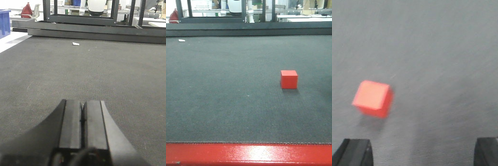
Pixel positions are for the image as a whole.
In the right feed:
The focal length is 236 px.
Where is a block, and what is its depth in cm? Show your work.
Location: (372, 98)
Endpoints: (355, 94), (391, 102)
Size in pixels = sqrt((391 - 355)**2 + (102 - 94)**2) = 37 px
True size ~ 5.1 cm
Distance from the camera = focal length * true size / size in pixels = 236 * 5.1 / 37 = 32.5 cm
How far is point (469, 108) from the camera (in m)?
0.326
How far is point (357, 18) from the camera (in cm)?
42.0
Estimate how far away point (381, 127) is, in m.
0.322
